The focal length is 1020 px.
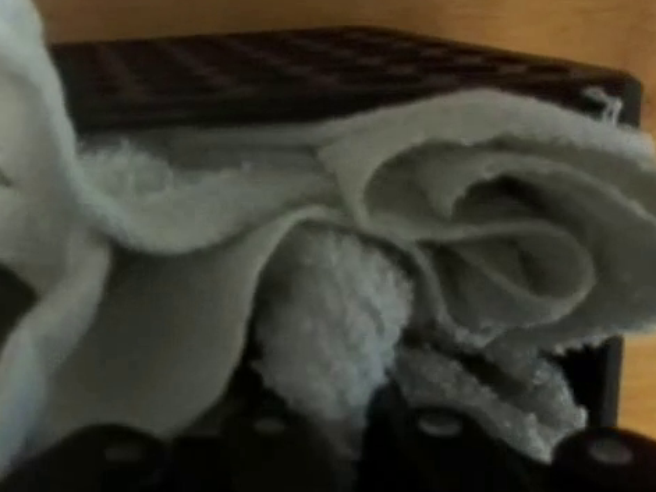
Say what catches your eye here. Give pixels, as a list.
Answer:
- whitish towel (146, 305)

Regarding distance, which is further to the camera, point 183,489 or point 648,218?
point 648,218

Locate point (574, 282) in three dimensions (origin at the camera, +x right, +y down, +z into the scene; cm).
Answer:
(3.3, 0.5, 15.0)

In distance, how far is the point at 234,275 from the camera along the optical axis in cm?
13.6

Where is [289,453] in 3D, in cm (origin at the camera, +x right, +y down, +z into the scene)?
(-0.5, 2.4, 12.2)

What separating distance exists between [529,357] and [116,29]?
156 millimetres

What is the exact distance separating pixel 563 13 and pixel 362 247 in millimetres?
181

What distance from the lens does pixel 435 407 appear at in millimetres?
140

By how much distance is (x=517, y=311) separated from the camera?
15.2 centimetres

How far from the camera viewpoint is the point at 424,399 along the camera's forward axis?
0.493 ft

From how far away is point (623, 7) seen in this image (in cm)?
30.4

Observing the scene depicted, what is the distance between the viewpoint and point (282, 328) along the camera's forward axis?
0.452 ft

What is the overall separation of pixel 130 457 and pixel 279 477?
0.017 metres

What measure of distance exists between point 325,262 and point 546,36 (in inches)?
7.20

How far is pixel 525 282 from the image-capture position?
0.151 meters

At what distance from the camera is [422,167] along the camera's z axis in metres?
0.142
